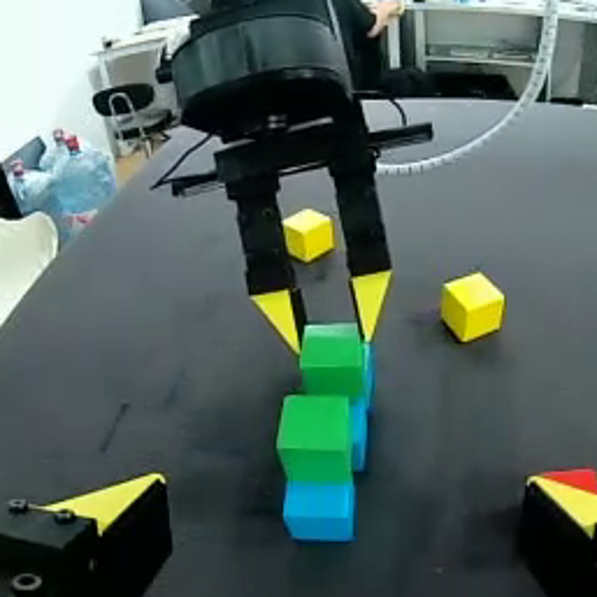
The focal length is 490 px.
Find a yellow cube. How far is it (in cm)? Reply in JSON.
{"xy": [472, 307], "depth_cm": 30.7}
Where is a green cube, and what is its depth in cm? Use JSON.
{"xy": [312, 444], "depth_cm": 20.6}
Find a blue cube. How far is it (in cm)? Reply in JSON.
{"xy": [317, 509], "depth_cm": 21.0}
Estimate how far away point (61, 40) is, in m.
2.096
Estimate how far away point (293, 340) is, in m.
0.256
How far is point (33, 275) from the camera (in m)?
1.148
